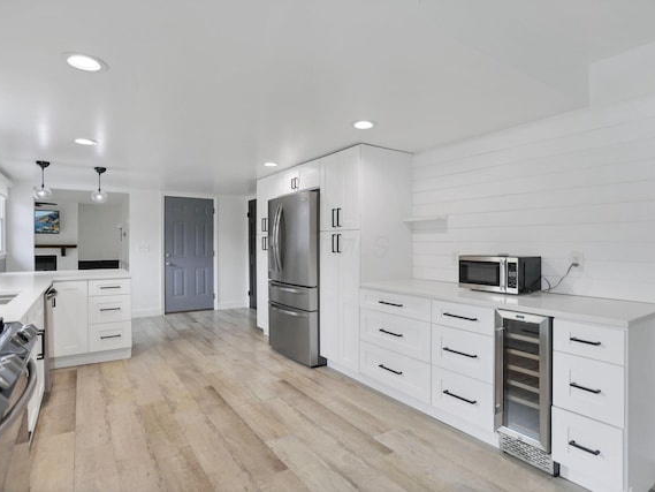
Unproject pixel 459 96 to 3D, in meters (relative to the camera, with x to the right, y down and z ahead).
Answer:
(0.77, -0.87, 2.24)

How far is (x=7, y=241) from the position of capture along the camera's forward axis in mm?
4982

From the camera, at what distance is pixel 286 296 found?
3935 mm

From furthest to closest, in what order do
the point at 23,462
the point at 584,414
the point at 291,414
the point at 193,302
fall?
the point at 193,302, the point at 291,414, the point at 584,414, the point at 23,462

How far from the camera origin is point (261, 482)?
6.27 ft

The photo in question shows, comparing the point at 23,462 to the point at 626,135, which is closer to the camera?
the point at 23,462

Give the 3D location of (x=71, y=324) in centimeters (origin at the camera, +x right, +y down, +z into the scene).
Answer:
(-247, 75, 359)

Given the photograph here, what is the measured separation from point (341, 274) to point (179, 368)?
1794 millimetres

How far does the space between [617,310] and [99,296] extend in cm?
413

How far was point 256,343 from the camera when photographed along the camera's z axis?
176 inches

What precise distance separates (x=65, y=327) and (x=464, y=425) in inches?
141

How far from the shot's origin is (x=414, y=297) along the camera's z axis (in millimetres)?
2717

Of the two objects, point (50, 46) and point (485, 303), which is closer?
point (50, 46)

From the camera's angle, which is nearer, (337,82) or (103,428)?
(337,82)

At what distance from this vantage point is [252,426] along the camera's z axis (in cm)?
248

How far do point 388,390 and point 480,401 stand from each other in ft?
2.83

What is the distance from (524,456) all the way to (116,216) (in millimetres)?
9343

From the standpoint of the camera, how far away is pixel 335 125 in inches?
108

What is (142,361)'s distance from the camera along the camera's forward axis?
382 cm

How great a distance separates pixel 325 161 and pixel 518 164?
1.63 m

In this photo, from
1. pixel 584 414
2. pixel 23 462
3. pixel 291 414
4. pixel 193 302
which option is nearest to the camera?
pixel 23 462

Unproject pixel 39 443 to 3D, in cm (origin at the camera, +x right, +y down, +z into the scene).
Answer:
(-173, 118, 223)

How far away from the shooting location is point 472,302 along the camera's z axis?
7.58 feet
